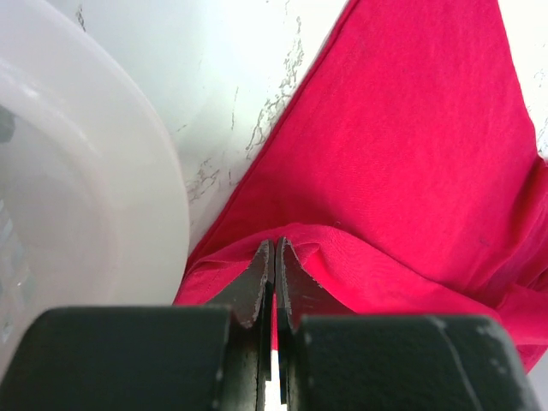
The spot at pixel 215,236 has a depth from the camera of 7.3 inches.
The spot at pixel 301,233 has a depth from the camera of 7.9 inches.
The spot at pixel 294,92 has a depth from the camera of 7.2 inches.
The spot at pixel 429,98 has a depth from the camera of 9.5 inches.
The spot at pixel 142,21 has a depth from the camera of 5.2 inches.
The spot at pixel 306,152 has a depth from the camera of 7.8 inches.
